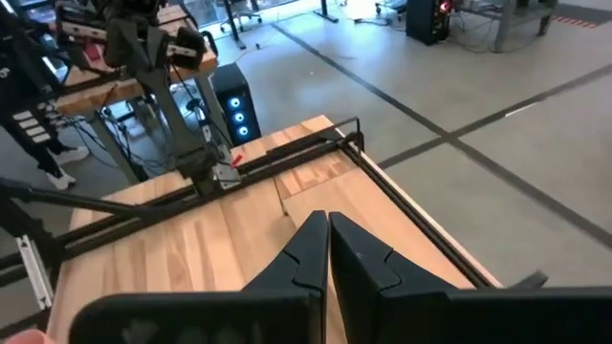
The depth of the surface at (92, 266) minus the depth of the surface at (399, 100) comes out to -1.93 meters.
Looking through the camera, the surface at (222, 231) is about 0.70 meters away.
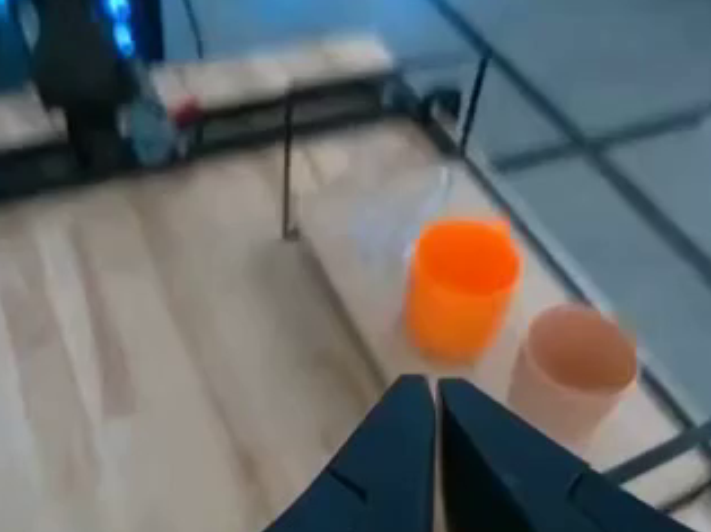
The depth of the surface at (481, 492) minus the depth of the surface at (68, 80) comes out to -0.60 meters.
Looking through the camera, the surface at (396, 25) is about 2.74 meters away.
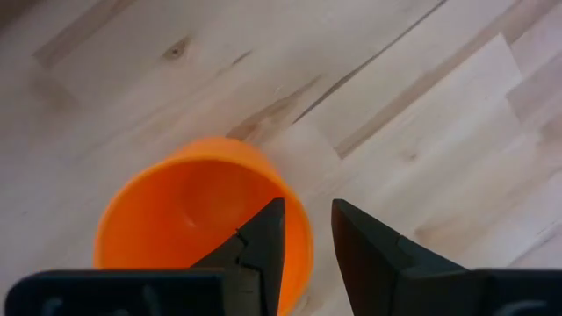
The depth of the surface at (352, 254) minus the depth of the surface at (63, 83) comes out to -0.09 meters.
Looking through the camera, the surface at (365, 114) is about 0.21 meters away.
